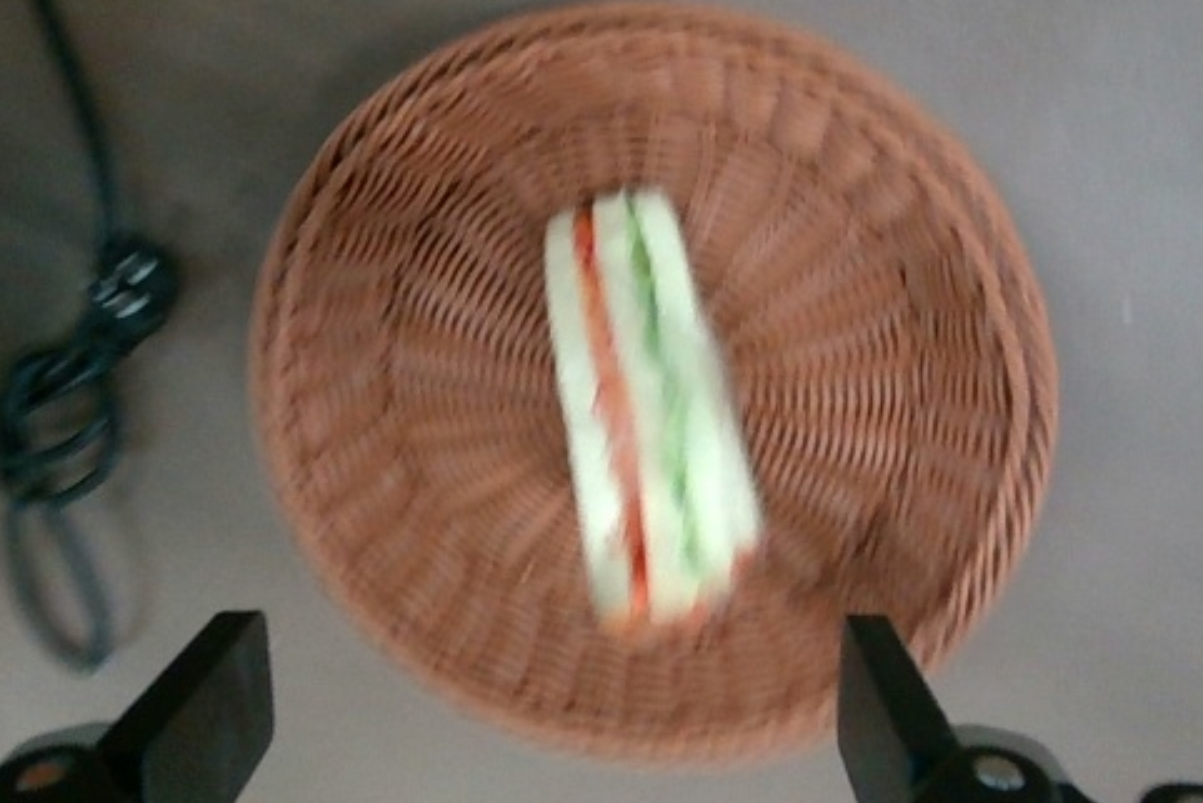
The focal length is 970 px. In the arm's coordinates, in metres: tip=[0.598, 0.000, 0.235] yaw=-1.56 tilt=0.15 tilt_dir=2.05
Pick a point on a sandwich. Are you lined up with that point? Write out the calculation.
Sandwich: pixel (646, 411)
Going straight down, the gripper lands at: (659, 363)
Error right in the picture ≈ -0.003 m
Error up in the picture ≈ -0.014 m
Picture right, in the arm's axes = (cos(yaw), sin(yaw)) = (cos(-1.56), sin(-1.56)) = (0.011, -1.000)
Picture up, in the arm's axes = (-sin(yaw), cos(yaw)) = (1.000, 0.011)
Move = error right * picture right + error up * picture up = -0.003 * (0.011, -1.000) + (-0.014) * (1.000, 0.011) = (-0.014, 0.003) m
Target = tip + move = (0.598, 0.000) + (-0.014, 0.003) = (0.584, 0.003) m
Distance to move = sqrt((-0.014)^2 + 0.003^2) = 0.014 m
Lined up (within 0.02 m)? 0.014 < 0.02, so yes
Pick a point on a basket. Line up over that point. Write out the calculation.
Basket: pixel (391, 181)
Going straight down, the gripper lands at: (659, 363)
Error right in the picture ≈ -0.102 m
Error up in the picture ≈ 0.055 m
Picture right, in the arm's axes = (cos(yaw), sin(yaw)) = (cos(-1.56), sin(-1.56)) = (0.011, -1.000)
Picture up, in the arm's axes = (-sin(yaw), cos(yaw)) = (1.000, 0.011)
Move = error right * picture right + error up * picture up = -0.102 * (0.011, -1.000) + 0.055 * (1.000, 0.011) = (0.054, 0.103) m
Target = tip + move = (0.598, 0.000) + (0.054, 0.103) = (0.652, 0.103) m
Distance to move = sqrt(0.054^2 + 0.103^2) = 0.116 m
Lined up before the move (within 0.02 m)? 0.116 >= 0.02, so no
